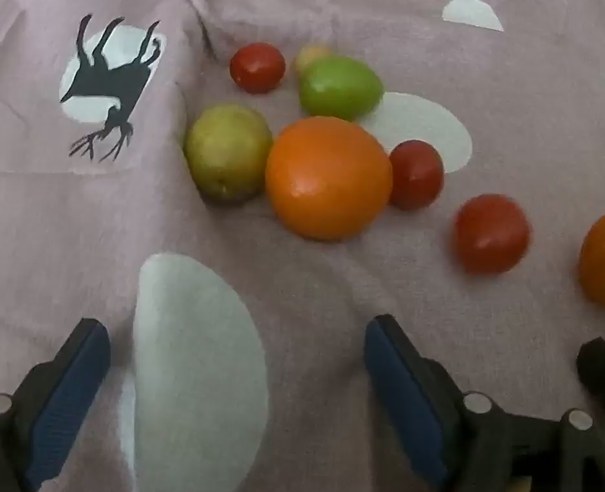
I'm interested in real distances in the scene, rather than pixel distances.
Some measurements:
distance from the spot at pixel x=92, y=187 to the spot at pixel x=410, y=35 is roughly 0.211 metres
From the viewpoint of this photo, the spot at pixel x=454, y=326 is 0.127 metres away.
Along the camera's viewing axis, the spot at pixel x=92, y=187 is 0.150 metres out.
